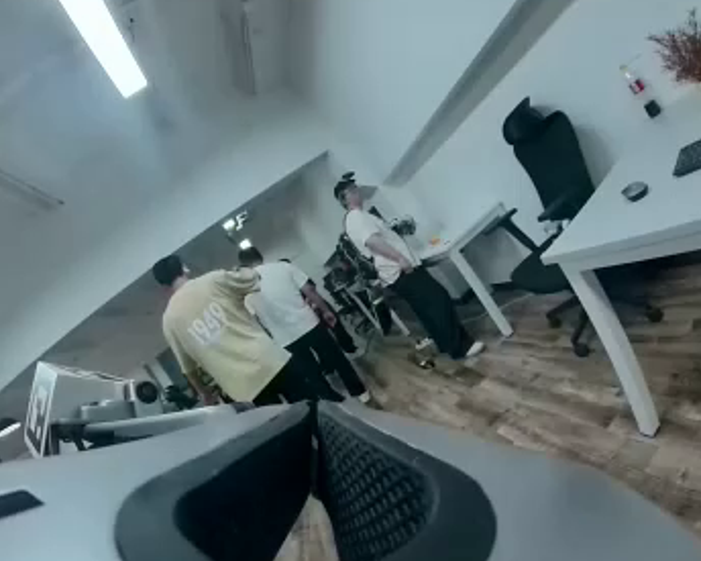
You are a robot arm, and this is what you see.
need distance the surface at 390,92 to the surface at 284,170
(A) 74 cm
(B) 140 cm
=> B
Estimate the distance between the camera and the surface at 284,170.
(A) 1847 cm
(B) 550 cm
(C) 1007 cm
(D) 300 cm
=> D
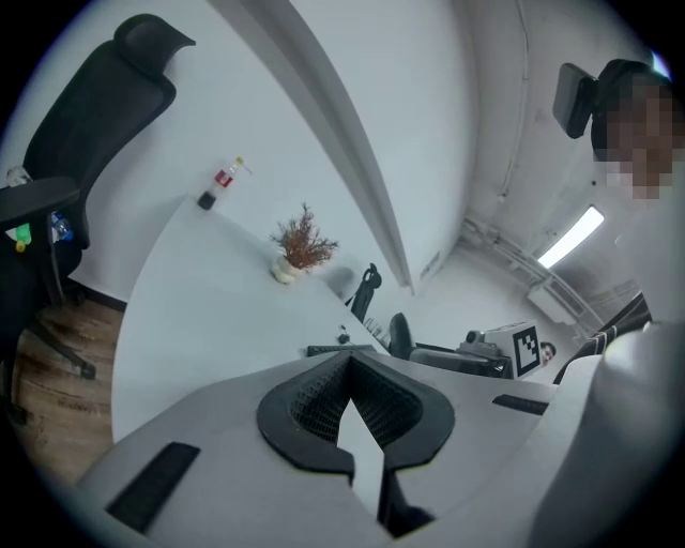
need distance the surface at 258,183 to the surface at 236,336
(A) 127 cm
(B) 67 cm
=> B
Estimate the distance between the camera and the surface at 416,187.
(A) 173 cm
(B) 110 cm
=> B
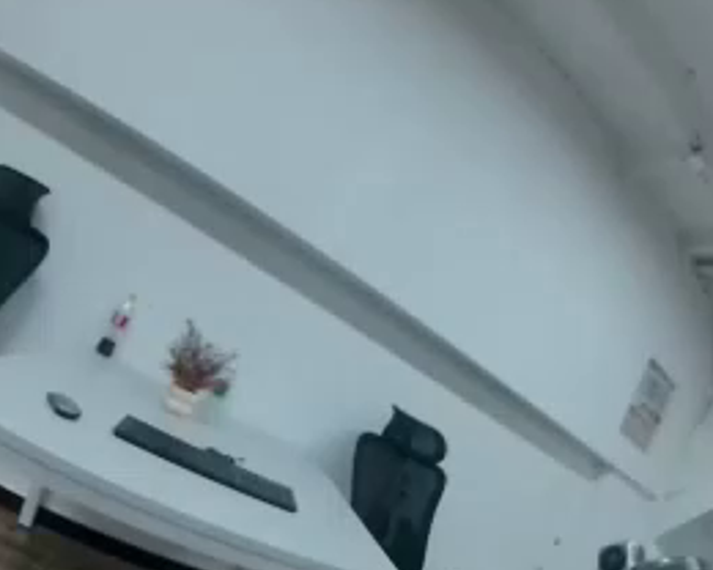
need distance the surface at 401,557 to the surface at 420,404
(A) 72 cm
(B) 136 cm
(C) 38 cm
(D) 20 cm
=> A
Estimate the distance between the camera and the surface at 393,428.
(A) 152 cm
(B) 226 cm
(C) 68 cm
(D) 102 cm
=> A
